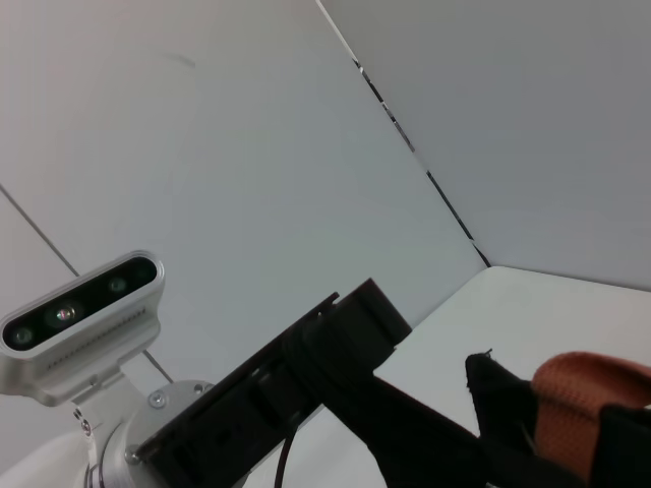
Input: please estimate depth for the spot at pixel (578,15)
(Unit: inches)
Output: 16.6 in
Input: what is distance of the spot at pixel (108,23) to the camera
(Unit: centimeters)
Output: 64.9 cm
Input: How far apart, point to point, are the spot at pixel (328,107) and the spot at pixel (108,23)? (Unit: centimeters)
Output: 25.2 cm
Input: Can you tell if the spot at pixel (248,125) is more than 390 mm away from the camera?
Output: Yes
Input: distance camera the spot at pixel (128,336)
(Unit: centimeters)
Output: 26.3 cm
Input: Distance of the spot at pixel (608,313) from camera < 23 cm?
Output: No
